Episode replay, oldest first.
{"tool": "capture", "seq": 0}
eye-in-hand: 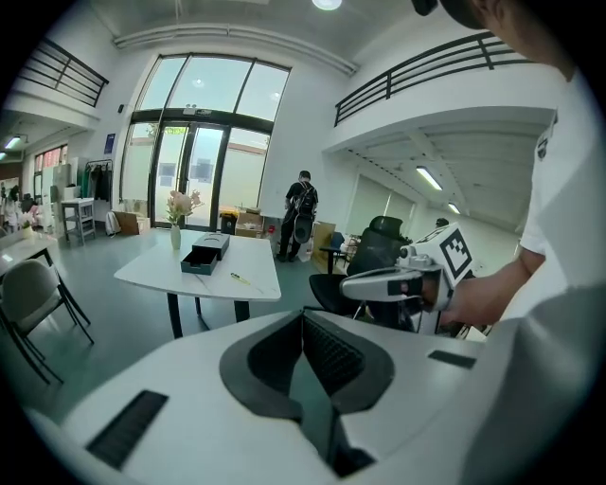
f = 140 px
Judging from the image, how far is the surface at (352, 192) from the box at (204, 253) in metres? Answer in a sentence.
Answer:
My estimate is 3.88 meters.
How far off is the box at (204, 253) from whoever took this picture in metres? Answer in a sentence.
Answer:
The box at (204, 253) sits about 0.63 meters away.
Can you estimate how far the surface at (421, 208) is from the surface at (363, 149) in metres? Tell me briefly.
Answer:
Close to 4.18 meters.
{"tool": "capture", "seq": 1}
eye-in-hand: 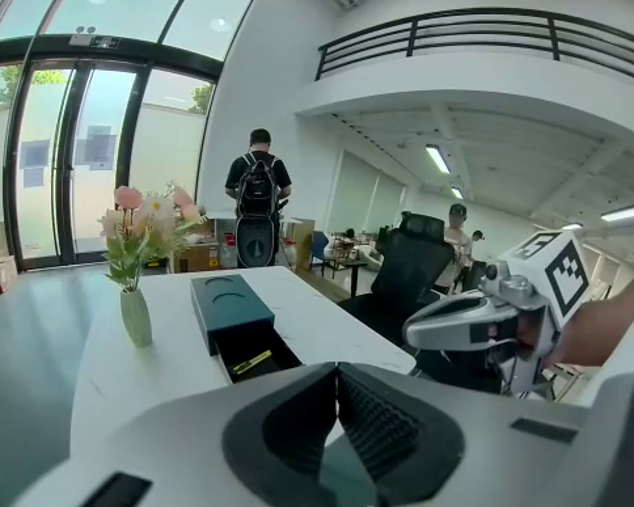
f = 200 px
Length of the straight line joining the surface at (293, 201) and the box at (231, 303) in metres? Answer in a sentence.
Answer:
The distance is about 3.10 meters.
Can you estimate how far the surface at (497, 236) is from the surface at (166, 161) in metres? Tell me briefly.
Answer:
About 6.87 meters, straight-line.
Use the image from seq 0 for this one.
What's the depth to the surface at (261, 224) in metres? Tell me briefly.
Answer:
Close to 2.73 meters.
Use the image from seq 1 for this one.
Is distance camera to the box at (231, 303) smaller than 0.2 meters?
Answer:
no
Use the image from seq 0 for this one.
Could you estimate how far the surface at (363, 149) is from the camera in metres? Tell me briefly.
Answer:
Close to 2.89 meters.
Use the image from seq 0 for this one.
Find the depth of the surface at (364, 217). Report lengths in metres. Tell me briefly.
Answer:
Close to 4.22 meters.
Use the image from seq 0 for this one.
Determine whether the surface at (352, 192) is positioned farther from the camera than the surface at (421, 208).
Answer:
no
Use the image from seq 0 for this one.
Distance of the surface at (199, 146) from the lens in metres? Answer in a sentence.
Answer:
It's about 2.40 meters away.
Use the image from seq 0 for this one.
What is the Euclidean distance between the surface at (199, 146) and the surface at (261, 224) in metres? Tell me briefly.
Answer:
Straight line: 2.32 meters.
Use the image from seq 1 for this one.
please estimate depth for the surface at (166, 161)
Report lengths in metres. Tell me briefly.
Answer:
2.19 meters, roughly.
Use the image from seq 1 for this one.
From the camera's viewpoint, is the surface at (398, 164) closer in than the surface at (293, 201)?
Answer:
no
